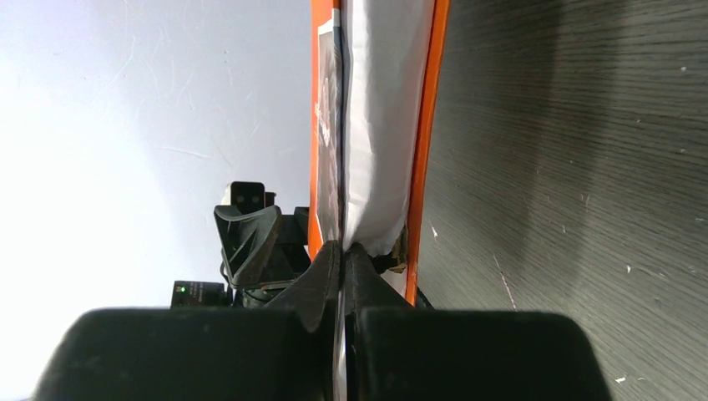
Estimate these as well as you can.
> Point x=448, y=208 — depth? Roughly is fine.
0.30 m, roughly.
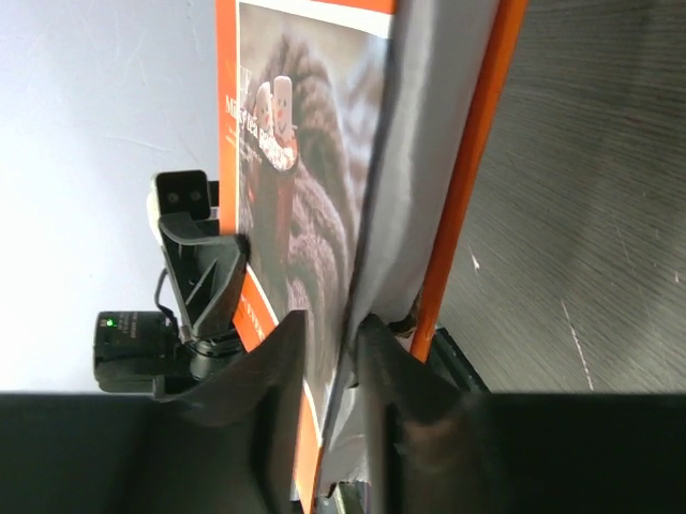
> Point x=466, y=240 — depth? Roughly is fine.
0.33 m, roughly.
